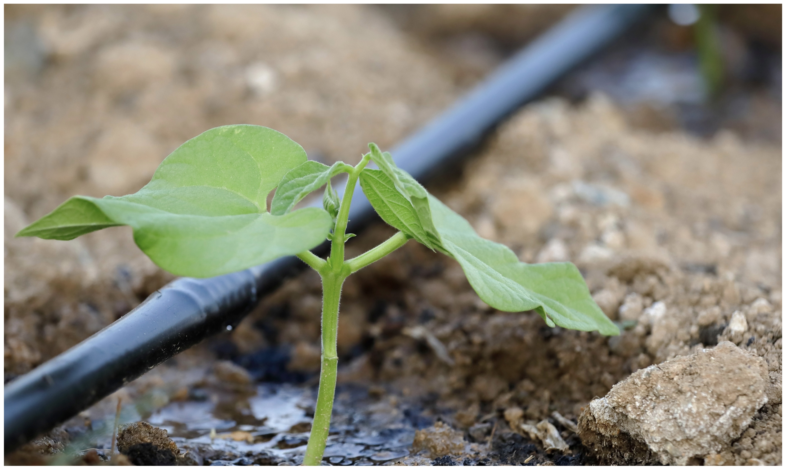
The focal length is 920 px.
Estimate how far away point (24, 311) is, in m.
0.272
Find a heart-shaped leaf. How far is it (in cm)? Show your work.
Location: (205, 205)
Endpoints: (19, 233), (323, 210)
Size in the image = sqrt((323 - 19)^2 + (233 - 210)^2) = 305 px
Actual size ≈ 6.1 cm
Distance = focal length * actual size / size in the image = 920 * 6.1 / 305 = 18.4 cm
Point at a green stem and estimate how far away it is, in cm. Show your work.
Location: (331, 320)
Endpoints: (314, 463), (366, 155)
Size in the image = sqrt((366 - 314)^2 + (463 - 155)^2) = 312 px
Actual size ≈ 6.7 cm
Distance = focal length * actual size / size in the image = 920 * 6.7 / 312 = 19.8 cm
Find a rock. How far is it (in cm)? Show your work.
Location: (677, 408)
Endpoints: (583, 442), (767, 375)
Size in the image = sqrt((767 - 583)^2 + (442 - 375)^2) = 196 px
Actual size ≈ 4.2 cm
Distance = focal length * actual size / size in the image = 920 * 4.2 / 196 = 19.7 cm
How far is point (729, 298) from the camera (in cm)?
24.8
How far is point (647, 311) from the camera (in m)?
0.247
